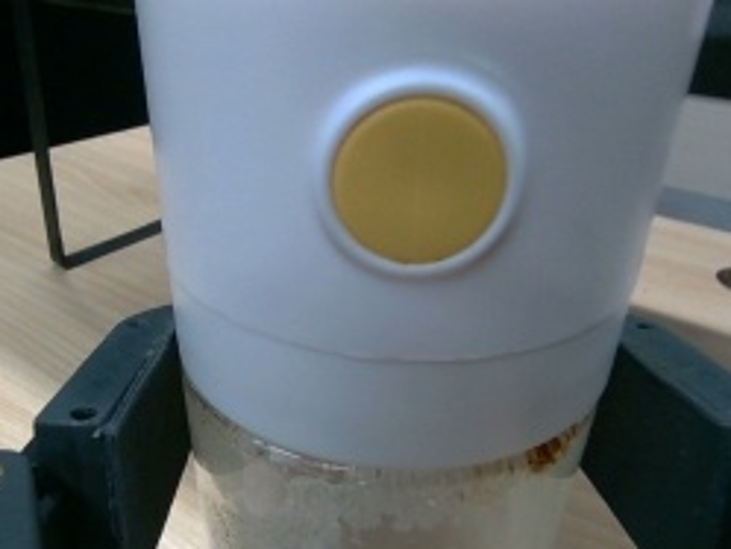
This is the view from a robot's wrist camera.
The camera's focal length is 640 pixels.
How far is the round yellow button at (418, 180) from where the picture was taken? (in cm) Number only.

5.4

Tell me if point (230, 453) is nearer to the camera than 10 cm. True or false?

true

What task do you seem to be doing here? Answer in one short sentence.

I seem to be gripping or about to grip the object between my gripper's jaws.

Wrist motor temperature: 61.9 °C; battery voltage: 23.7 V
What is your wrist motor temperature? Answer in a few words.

61.9 °C

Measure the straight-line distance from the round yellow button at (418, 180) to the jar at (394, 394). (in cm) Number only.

2.2

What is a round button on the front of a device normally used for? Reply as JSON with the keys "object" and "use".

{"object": "round button", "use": "pressing to operate the device"}

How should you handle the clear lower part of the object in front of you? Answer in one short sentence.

Hold it gently and steadily, since it may be breakable.

